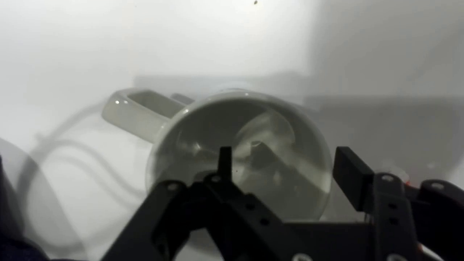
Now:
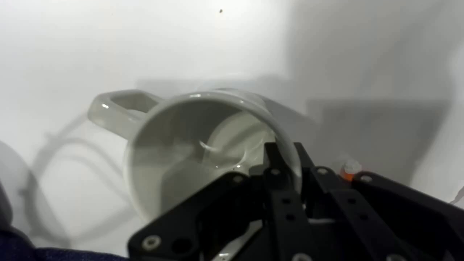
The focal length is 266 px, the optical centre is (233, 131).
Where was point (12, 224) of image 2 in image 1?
[25, 234]
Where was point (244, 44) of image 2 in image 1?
[266, 41]
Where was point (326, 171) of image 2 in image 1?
on the gripper
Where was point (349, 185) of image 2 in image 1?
on the gripper
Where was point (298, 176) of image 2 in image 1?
on the gripper
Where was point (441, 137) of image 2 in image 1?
out of view
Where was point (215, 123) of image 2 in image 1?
[235, 126]
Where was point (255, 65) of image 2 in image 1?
[277, 64]
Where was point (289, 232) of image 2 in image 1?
on the gripper
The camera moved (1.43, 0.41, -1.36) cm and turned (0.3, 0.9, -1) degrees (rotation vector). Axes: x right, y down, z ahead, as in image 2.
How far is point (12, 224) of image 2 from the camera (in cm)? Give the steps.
In image 1: (25, 234)
Lens distortion: small
Without the rotation = (25, 234) rotated by (-0.3, -0.9, 1) degrees = (16, 233)
Parallax in y = 233 - 224 = 9 px, too small to triangulate
Depth ≈ 25.5 cm
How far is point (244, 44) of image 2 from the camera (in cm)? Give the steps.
In image 1: (266, 41)
Lens distortion: small
Without the rotation = (266, 41) rotated by (-0.3, -0.9, 1) degrees = (263, 43)
Parallax in x = 263 - 244 = 19 px
Pixels from centre = 263 - 233 = 30 px
Depth = (focal length * move right - pixels from centre * move ahead) / parallax = (266 * 1.43 - 30 * (-1.36)) / 19 = (380.38 - (-40.8)) / 19 = 421.18 / 19 = 22.2 cm
